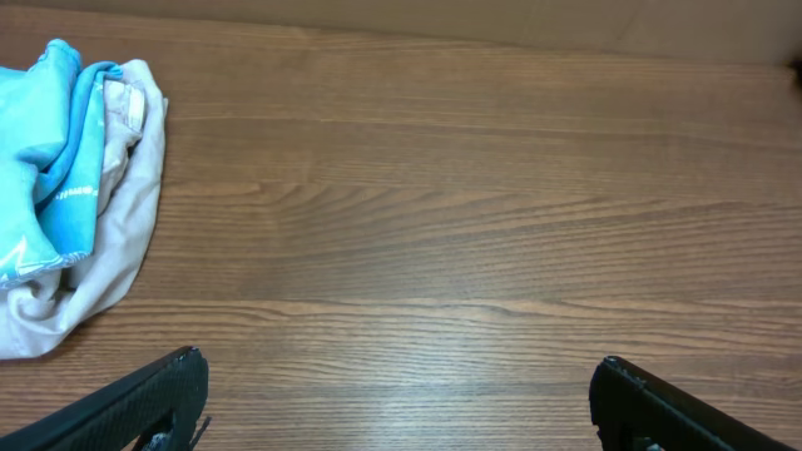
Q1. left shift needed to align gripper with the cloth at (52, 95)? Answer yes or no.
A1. yes

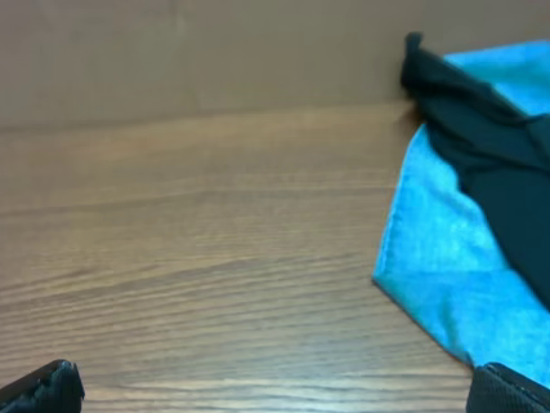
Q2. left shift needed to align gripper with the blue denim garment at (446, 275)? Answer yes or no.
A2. no

